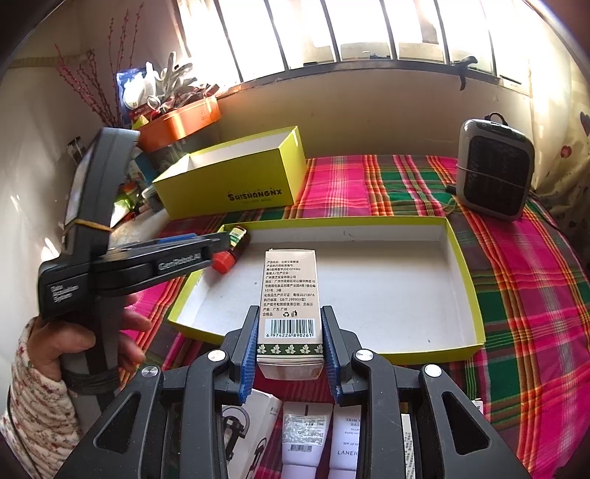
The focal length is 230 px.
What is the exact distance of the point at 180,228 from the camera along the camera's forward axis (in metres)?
0.388

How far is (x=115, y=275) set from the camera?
91mm

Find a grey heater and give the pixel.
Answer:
(494, 168)

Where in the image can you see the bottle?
[232,249]

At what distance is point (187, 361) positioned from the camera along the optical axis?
195mm

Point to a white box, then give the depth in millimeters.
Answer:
(251, 427), 117 millimeters

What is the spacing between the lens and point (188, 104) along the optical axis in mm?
426

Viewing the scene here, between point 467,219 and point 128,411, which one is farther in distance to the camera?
point 467,219

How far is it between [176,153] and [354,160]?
1.490 ft

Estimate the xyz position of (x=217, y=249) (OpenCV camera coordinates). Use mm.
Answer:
(-69, -4, 199)

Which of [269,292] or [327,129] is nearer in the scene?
[269,292]

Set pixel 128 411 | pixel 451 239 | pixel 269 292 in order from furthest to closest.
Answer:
pixel 451 239 > pixel 269 292 > pixel 128 411

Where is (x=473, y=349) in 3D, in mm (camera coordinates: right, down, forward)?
(129, 69, 115)

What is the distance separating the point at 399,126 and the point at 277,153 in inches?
14.51

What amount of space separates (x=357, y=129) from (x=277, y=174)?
1.079ft

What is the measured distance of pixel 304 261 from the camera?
0.130 meters

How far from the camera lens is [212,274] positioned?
266mm

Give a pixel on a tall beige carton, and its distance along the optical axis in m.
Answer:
[290,295], 0.115 m

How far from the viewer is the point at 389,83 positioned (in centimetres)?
39.2

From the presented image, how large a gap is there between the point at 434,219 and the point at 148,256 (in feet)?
0.849

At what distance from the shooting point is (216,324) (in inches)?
8.62
